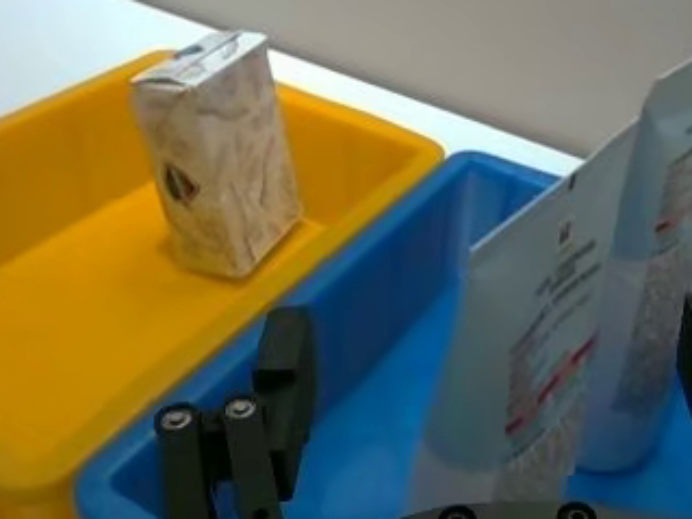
[request] If you measured from the camera, would the flatter whitish pouch at <530, 294> or the spot at <250, 252> be closer? Format: JSON
[reply] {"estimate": "flatter whitish pouch at <530, 294>"}
[request] Measure how much further back the spot at <332, 472> is relative to the spot at <144, 465>. (in centimetres) Format: JSON
[reply] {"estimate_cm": 8.1}
[request] Looking at this photo, would you say the spot at <98, 46> is nearer to the camera than the spot at <476, 294>? Format: JSON
[reply] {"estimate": false}
[request] Okay, the spot at <408, 81> versus the spot at <651, 172>: which one's closer to the camera? Format: JSON
[reply] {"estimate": "spot at <651, 172>"}
[request] Checking: how far is the flatter whitish pouch at <530, 294> from the spot at <408, 81>, in centimetres? Format: JSON
[reply] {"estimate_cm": 43.1}
